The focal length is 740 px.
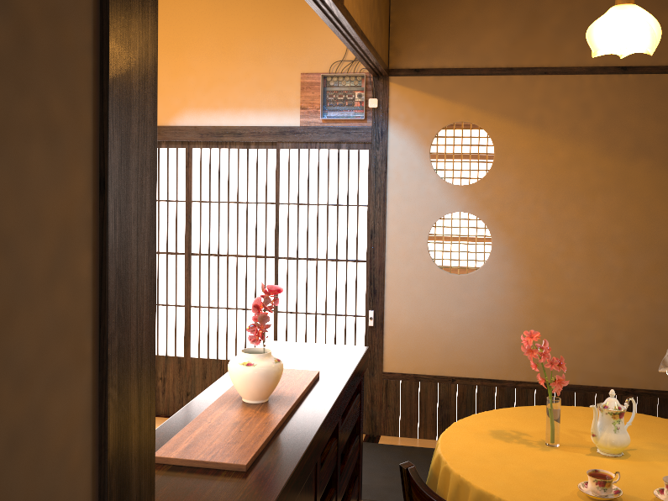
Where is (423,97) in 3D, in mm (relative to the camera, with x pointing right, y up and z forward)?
(597, 1020, 4919)

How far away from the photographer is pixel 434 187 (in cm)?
496

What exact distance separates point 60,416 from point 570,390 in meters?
4.37

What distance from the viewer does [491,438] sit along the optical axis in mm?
3114

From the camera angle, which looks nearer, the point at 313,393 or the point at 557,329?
the point at 313,393

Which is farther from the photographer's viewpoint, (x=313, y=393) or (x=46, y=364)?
(x=313, y=393)

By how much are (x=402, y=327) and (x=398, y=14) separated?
6.88ft

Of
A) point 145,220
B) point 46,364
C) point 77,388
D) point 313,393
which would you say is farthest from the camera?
point 313,393

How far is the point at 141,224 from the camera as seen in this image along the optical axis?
4.09 feet

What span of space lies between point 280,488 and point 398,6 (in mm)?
3773

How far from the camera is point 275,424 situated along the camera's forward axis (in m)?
2.32

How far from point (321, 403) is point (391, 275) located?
2526 millimetres

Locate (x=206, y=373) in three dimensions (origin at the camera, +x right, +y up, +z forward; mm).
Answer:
(-924, -888, 5417)

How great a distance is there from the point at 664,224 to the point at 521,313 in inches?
41.4

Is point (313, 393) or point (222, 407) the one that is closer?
point (222, 407)

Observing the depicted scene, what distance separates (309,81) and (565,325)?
2346 mm

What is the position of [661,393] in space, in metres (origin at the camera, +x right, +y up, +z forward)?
(2.09, -0.91, 4.82)

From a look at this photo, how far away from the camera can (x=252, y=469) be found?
2011mm

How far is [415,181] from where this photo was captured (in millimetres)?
4980

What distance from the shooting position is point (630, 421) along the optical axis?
2996 mm

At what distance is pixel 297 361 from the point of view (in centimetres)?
320

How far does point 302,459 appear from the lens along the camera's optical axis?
212cm

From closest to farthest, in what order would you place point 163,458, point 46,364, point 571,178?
point 46,364 < point 163,458 < point 571,178
